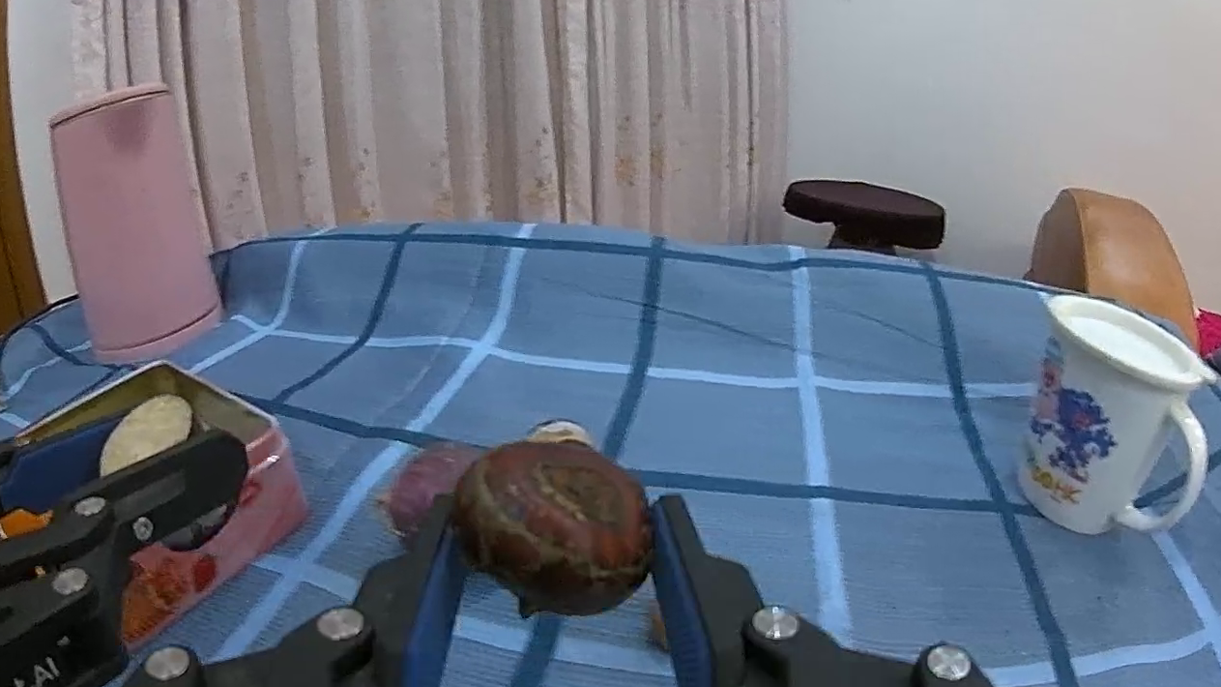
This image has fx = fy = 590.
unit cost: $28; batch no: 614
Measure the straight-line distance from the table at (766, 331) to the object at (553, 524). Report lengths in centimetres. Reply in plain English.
Going straight from the table at (766, 331) to the object at (553, 524) covers 31.4 centimeters.
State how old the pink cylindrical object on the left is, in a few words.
Can't tell from the photo.
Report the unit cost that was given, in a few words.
It's $28.
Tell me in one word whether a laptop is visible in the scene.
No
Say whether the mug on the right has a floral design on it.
Yes, it does.
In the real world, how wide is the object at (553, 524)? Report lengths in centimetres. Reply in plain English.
To grasp the object at (553, 524), the gripper must open about 3.8 centimeters.
